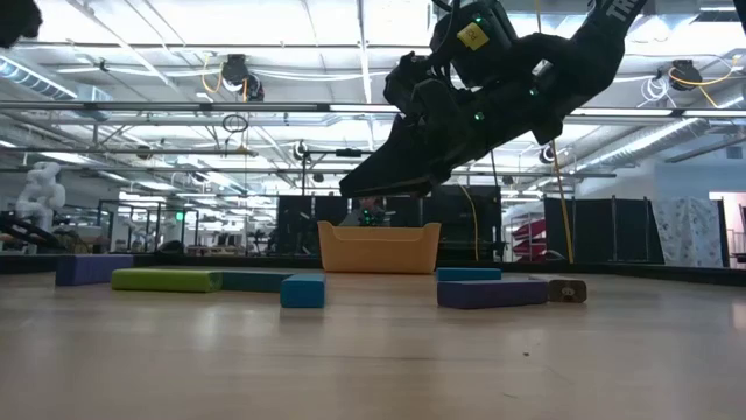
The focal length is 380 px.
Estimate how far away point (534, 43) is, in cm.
34.4
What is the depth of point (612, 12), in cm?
36.6
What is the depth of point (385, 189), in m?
0.368
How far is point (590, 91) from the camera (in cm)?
35.0
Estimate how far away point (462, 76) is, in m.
0.375
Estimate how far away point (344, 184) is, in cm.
33.9
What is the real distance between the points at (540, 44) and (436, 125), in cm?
15.6
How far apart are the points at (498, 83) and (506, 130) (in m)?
0.047
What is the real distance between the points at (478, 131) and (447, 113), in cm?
8.2
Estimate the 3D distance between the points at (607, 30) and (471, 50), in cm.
13.0
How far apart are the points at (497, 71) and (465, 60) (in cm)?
3.3
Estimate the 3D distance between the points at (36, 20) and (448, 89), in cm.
27.7
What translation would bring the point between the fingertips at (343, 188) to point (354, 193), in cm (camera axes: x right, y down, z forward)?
1.0, 0.4, 1.0
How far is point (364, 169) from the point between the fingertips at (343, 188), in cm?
3.0
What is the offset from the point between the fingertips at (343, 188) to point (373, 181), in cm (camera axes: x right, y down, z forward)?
2.8, -0.5, -1.9
